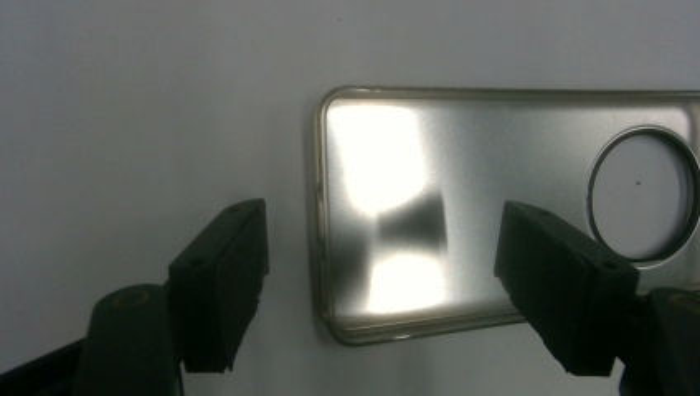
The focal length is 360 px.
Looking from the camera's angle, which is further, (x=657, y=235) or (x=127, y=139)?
(x=657, y=235)

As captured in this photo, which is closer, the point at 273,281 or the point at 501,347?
the point at 273,281

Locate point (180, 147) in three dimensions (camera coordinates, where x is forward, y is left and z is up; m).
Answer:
(0.108, 0.051, 0.015)

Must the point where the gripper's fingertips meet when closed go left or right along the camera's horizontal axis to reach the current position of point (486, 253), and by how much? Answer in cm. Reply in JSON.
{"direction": "right", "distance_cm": 4.2}

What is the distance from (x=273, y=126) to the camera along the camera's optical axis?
113mm

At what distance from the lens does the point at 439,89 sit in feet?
0.41

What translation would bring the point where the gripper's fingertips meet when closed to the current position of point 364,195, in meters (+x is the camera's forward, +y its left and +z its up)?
(0.009, 0.004, 0.007)

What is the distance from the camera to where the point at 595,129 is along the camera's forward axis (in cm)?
14.1

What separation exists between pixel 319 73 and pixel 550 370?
0.474 ft

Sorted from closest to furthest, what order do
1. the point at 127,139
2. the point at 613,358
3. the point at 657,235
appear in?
the point at 613,358, the point at 127,139, the point at 657,235

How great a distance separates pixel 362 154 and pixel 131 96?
7.1 cm

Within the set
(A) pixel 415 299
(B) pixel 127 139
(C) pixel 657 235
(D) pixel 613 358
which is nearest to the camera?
(D) pixel 613 358

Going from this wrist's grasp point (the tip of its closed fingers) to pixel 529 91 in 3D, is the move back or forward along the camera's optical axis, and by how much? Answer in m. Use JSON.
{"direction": "forward", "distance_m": 0.020}

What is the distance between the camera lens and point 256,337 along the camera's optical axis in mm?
117

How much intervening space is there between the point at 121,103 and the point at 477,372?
151 mm

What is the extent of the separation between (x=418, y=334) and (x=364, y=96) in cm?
8.4

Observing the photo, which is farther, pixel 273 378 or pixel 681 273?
pixel 681 273

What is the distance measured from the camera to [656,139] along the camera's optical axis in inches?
5.82

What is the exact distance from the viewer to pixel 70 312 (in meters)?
0.10

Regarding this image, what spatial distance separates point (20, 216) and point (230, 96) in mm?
67

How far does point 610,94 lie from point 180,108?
15.8 cm

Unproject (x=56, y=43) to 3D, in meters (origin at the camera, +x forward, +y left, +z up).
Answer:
(0.098, 0.081, 0.043)

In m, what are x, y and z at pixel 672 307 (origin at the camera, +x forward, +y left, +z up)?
(0.061, -0.055, -0.019)

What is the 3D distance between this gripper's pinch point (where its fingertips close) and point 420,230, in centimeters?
2.2

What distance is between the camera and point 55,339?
104mm

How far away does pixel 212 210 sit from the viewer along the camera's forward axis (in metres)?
0.11

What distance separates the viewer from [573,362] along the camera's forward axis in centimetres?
7.0
